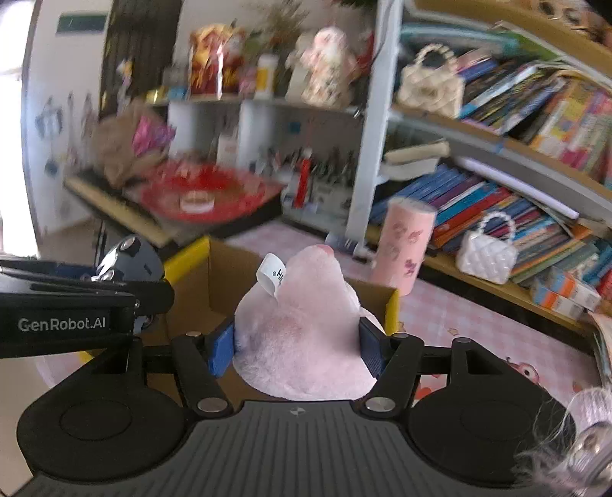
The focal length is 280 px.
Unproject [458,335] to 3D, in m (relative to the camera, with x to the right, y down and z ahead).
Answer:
(0.270, 0.134, 0.404)

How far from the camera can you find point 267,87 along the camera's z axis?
681 millimetres

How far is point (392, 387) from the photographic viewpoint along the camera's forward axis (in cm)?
6.2

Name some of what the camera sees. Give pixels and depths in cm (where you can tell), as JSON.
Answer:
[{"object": "truck", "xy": [130, 259]}, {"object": "pink plush toy", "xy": [302, 333], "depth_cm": 11.5}, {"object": "box", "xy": [187, 254], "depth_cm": 31.4}]

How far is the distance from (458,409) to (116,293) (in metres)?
0.112

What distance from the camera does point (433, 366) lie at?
0.079 metres

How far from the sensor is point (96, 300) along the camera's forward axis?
78 mm

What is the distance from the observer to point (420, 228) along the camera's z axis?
427 mm

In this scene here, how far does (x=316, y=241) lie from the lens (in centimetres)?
64.9

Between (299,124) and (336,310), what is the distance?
924 millimetres

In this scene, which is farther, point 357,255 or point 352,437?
point 357,255

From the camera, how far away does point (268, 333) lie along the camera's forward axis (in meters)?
0.116

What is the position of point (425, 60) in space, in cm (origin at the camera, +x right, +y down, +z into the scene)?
(25.6, -38.1, 42.4)

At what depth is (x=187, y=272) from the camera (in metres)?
0.320

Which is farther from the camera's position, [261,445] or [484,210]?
[484,210]

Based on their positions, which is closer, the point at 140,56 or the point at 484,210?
the point at 484,210

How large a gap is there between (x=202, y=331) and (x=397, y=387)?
13.41 inches

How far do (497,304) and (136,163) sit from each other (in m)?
1.117
